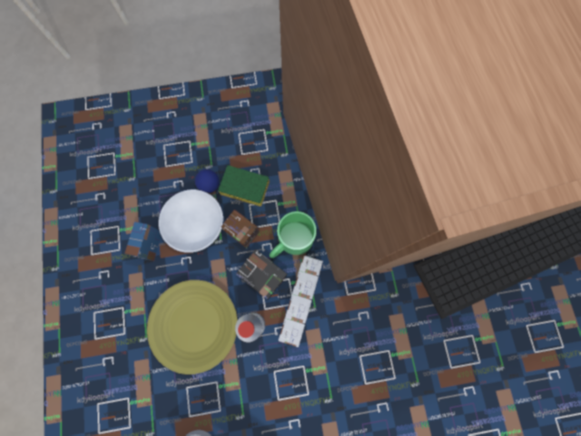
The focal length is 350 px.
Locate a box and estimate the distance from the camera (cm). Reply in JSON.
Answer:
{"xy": [261, 274], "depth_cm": 79.4}

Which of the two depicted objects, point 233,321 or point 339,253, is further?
point 233,321

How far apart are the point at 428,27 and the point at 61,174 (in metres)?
0.902

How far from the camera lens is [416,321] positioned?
79.7 cm

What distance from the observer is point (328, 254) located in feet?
2.673

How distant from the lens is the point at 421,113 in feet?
0.874

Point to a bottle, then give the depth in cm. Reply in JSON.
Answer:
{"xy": [250, 327], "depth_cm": 65.8}

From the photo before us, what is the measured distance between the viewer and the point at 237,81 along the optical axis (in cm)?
93.8

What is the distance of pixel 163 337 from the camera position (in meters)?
0.780

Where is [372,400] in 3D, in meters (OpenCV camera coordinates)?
(0.176, 0.389, 0.759)

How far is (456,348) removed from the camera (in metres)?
0.784

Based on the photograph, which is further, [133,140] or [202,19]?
[202,19]

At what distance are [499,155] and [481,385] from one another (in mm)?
700

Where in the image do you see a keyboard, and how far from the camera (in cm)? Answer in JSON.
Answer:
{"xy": [498, 261], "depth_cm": 81.4}

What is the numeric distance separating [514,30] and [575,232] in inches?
29.68

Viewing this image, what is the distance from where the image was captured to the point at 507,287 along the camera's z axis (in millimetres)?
801

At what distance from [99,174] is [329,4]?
746 millimetres

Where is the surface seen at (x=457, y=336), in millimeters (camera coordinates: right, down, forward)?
(370, 263, 789)

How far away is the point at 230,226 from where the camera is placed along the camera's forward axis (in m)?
0.785
